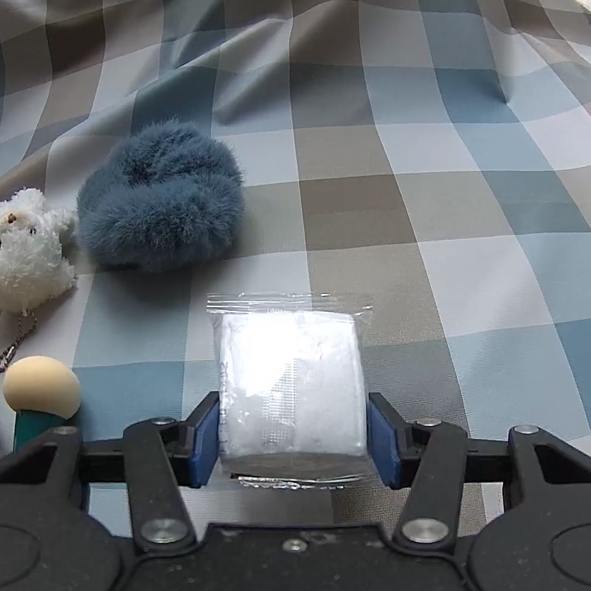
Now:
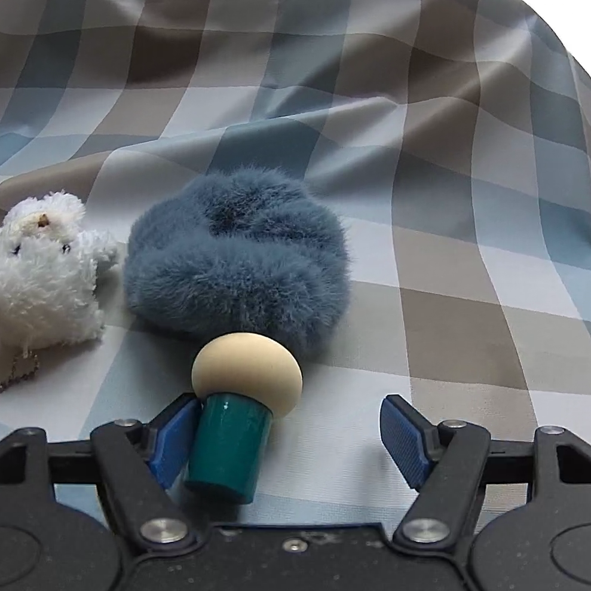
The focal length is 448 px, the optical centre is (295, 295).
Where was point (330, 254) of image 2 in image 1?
[218, 175]
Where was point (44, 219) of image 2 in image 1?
[11, 216]
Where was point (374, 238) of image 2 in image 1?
[279, 144]
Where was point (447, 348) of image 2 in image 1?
[340, 222]
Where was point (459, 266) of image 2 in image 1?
[355, 149]
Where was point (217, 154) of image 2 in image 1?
[134, 116]
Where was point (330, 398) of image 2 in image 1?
[242, 283]
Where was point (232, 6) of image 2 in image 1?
out of view
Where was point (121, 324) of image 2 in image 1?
[89, 271]
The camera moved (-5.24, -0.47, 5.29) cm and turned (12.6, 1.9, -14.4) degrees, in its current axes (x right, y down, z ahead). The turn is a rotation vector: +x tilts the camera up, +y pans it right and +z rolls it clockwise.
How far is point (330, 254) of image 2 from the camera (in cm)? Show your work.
In image 1: (218, 175)
Lens distortion: small
Without the rotation = (218, 175) rotated by (-12.6, -1.9, 14.4) degrees = (225, 258)
Parallax in x = 225 − 330 = -105 px
Pixels from centre = 225 − 295 = -70 px
Depth = (focal length × move right − pixels from centre × move ahead) ÷ parallax = (448 × (-5.24) − (-70) × 5.29) ÷ (-105) = (-2347.52 − (-370.3)) ÷ (-105) = -1977.22 ÷ (-105) = 18.8 cm
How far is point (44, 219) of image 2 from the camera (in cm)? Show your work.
In image 1: (11, 216)
Lens distortion: too large to triangulate
Estimated depth ≈ 15.9 cm
